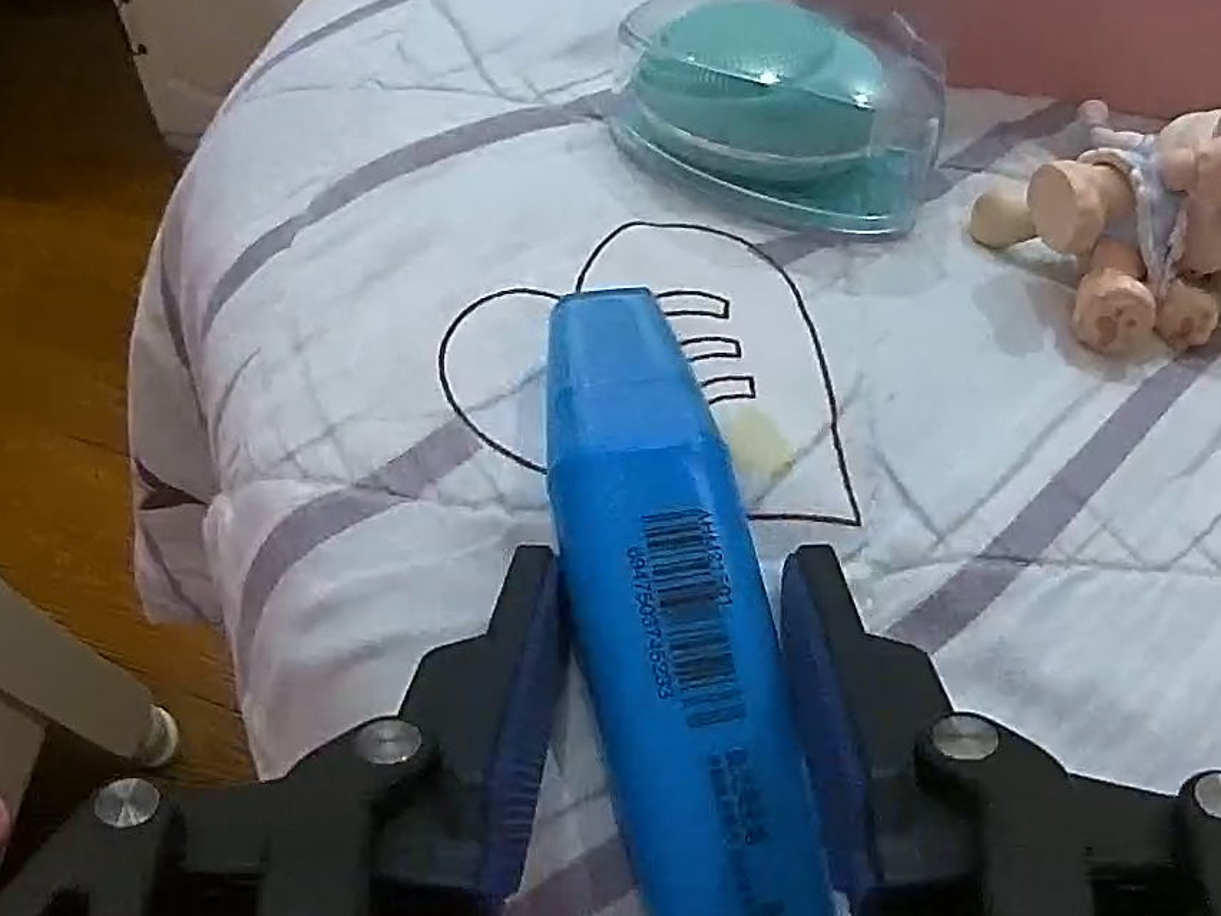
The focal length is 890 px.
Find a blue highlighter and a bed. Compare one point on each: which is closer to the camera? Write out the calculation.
Blue highlighter: at (665, 619), depth ≈ 10.6 cm
Bed: at (1045, 521), depth ≈ 13.1 cm
Compare the depths: 10.6 < 13.1
Closer: blue highlighter
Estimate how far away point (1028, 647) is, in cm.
11.7
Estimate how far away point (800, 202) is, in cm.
17.0
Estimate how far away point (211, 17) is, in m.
1.048
